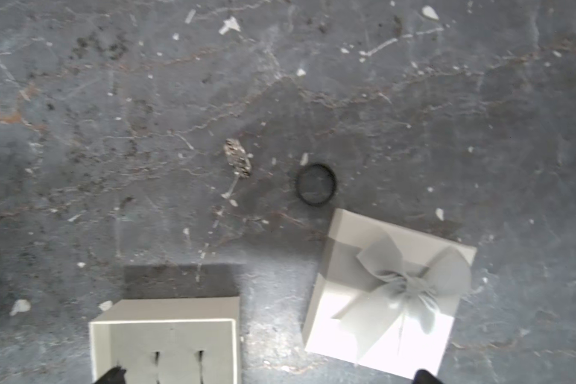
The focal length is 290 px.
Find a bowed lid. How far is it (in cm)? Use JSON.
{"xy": [340, 334], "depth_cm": 15.5}
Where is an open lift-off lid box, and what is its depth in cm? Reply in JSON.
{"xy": [164, 309], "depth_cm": 16.6}
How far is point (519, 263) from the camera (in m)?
0.17
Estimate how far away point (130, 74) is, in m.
0.17
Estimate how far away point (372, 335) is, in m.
0.15
